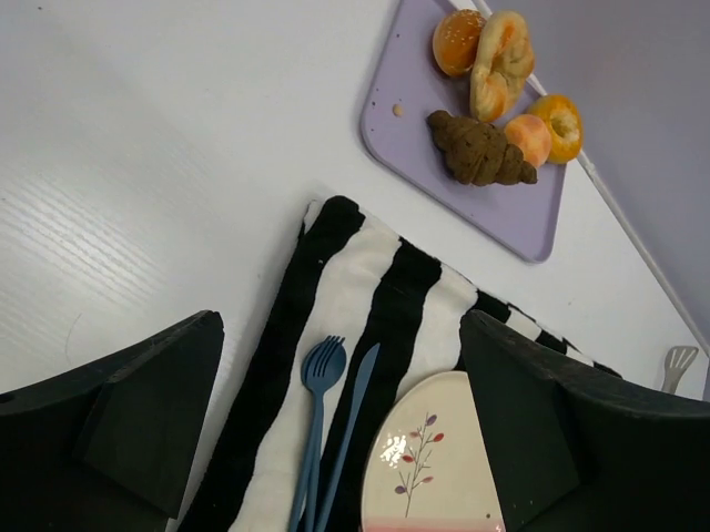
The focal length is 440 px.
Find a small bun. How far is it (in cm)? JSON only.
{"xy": [457, 33], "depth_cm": 43.9}
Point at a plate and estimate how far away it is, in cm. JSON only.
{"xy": [427, 473], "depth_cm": 40.5}
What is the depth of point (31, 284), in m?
0.26
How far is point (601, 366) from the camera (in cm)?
59.9
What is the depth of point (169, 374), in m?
0.11
